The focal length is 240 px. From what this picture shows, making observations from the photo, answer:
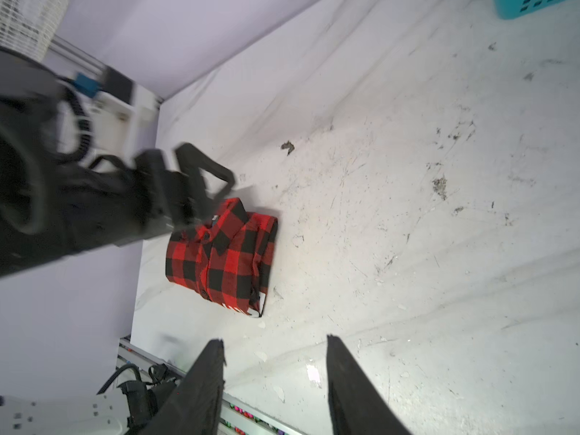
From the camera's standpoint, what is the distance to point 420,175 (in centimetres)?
33.5

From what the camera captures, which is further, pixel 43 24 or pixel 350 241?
pixel 43 24

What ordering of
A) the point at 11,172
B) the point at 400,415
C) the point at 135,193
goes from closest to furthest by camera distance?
1. the point at 11,172
2. the point at 135,193
3. the point at 400,415

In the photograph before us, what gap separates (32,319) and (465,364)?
856mm

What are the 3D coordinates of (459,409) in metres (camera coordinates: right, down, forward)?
(0.181, 0.193, 0.281)

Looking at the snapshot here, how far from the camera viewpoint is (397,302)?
327mm

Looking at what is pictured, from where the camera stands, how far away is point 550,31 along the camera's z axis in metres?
0.288

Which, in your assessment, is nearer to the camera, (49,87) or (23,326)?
(49,87)

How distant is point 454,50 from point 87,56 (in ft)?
2.817

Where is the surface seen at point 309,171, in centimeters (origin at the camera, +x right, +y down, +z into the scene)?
(3.2, -7.5, 42.8)

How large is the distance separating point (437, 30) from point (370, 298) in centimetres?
36.0

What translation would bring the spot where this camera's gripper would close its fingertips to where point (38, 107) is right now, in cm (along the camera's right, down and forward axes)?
(-10.7, -9.6, 0.8)

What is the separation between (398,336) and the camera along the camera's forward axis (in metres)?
0.321

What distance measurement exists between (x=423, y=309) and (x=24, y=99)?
0.382 meters

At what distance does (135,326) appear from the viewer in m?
0.660

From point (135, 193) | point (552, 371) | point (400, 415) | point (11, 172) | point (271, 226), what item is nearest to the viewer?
point (11, 172)

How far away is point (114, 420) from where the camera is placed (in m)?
0.347

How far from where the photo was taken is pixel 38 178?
0.364 ft

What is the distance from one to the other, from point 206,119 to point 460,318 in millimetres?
628

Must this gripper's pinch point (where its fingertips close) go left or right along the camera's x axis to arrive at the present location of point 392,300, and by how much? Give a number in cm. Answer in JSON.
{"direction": "right", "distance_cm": 13.9}

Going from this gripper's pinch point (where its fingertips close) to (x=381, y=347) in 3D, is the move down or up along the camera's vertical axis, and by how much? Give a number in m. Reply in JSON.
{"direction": "down", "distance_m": 0.109}

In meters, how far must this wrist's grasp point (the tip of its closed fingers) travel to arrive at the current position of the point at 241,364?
0.410

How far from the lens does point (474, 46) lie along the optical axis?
1.064ft

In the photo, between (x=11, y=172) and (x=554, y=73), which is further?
(x=554, y=73)

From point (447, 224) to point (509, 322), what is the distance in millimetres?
108

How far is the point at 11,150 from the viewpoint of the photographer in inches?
4.01

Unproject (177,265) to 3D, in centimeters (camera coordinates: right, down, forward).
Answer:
(-23.7, 9.3, 49.6)
